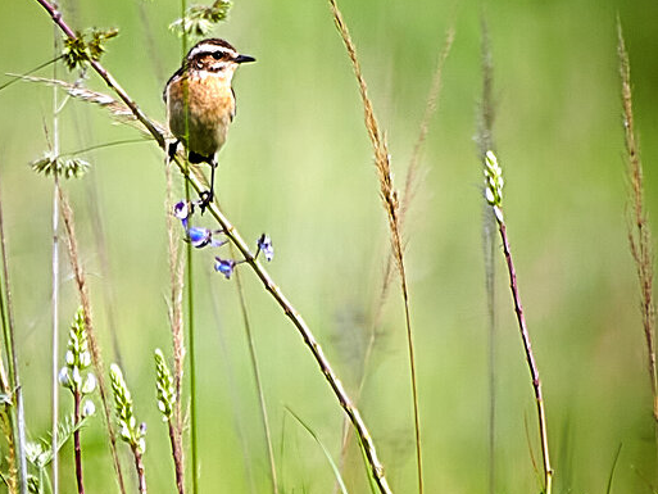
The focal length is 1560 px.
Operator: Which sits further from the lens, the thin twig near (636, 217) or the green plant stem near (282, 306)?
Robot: thin twig
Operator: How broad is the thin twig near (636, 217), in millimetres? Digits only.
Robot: 11
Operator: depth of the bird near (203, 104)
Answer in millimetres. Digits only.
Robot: 1071
